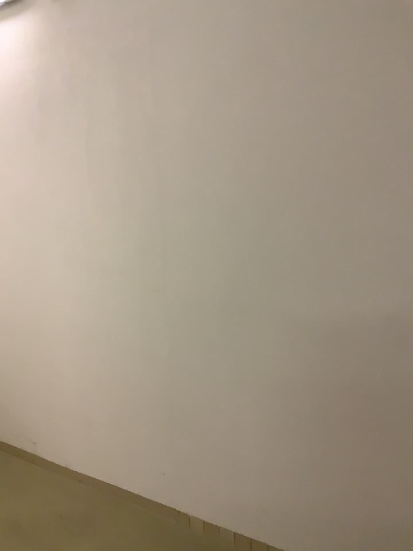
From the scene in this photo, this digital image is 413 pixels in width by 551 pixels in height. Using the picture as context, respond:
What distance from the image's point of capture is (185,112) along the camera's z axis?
171cm

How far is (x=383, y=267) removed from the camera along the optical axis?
1.43 meters

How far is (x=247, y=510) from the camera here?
6.13ft

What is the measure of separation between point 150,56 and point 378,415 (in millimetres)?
1526

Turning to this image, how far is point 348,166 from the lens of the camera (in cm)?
144

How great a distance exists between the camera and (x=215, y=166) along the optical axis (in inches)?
66.3

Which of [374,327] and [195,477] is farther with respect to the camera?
[195,477]

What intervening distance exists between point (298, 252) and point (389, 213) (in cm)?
32

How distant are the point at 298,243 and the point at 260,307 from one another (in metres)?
0.29

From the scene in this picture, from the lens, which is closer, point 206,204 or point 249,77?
point 249,77

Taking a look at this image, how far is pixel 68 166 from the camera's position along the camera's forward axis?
2059 mm

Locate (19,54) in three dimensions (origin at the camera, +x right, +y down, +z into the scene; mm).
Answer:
(-858, -993, 2121)

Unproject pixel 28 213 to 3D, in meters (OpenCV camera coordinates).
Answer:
(-0.87, -0.28, 2.26)

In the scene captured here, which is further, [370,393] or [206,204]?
[206,204]

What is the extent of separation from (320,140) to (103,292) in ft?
3.79

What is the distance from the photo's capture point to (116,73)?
72.6 inches

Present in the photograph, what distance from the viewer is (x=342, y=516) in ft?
5.43

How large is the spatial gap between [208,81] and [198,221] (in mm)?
502

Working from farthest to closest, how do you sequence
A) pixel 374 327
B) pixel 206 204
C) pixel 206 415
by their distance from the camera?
pixel 206 415 → pixel 206 204 → pixel 374 327

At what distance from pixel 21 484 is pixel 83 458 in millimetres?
367

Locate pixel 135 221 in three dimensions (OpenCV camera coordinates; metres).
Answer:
(-0.29, -0.20, 1.92)

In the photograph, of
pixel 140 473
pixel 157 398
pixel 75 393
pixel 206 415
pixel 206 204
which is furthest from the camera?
pixel 75 393

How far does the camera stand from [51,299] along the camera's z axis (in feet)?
7.47
